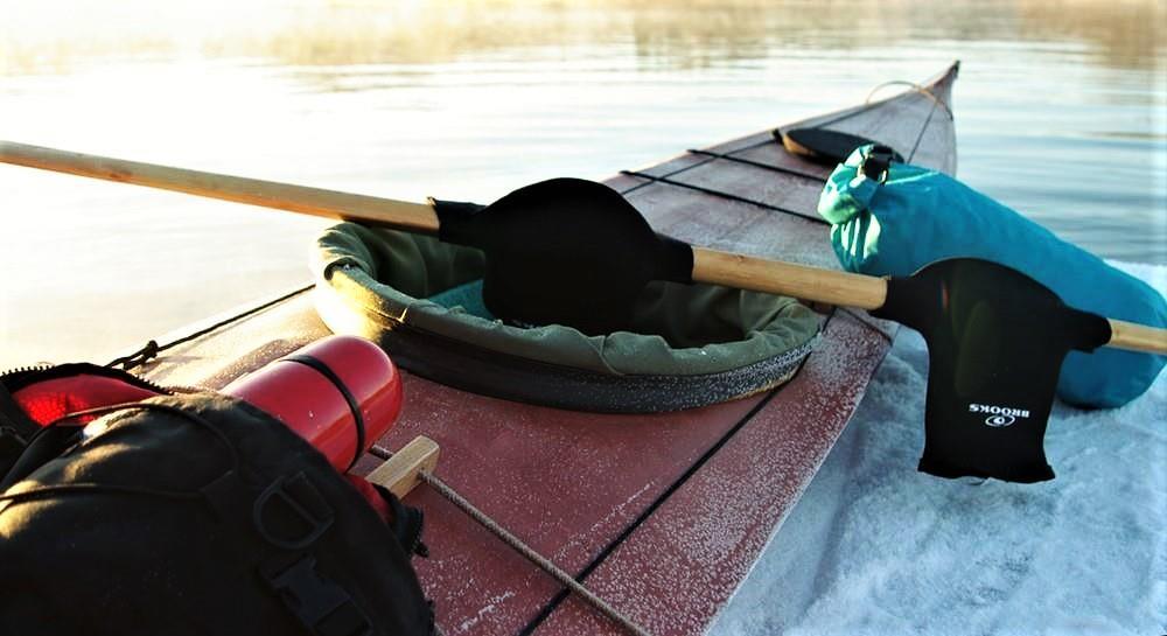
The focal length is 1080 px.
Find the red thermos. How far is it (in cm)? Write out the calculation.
Position in the image: (329, 395)
Endpoints: (226, 385), (399, 404)
Apparent span = sqrt((399 - 226)^2 + (404 - 385)^2) = 174 px
True span: about 14.4 cm
Distance = focal length * true span / apparent span = 1080 * 14.4 / 174 = 89.4 cm
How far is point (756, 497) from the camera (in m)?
1.163
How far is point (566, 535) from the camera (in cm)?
105.9
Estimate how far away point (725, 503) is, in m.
1.142
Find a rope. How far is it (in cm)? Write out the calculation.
Position in the image: (725, 196)
Endpoints: (620, 170), (827, 224)
Apparent span = sqrt((827 - 620)^2 + (224 - 170)^2) = 214 px
True span: about 42.8 cm
Distance = focal length * true span / apparent span = 1080 * 42.8 / 214 = 216.0 cm
